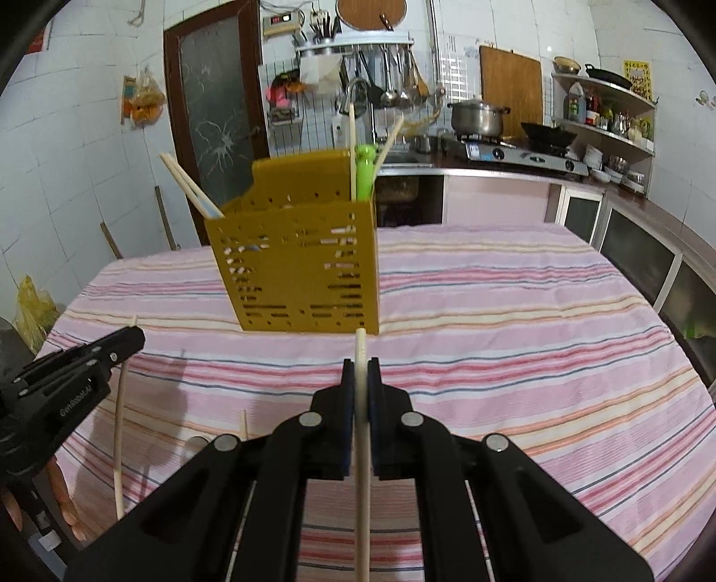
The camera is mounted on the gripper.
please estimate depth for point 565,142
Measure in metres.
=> 0.892 metres
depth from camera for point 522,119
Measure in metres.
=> 1.155 metres
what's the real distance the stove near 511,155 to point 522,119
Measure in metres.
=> 0.621 metres
